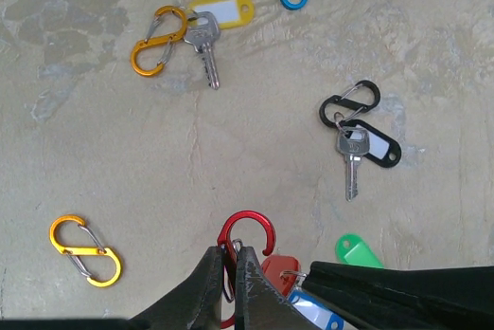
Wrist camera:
The orange clip at <175, 37> is roughly 20 mm across.
The real-world distance between the black-tagged key at <385, 151> and the orange clip at <175, 37> is approximately 168 mm.
The maximum extent of the orange clip at <175, 37> is roughly 51 mm.
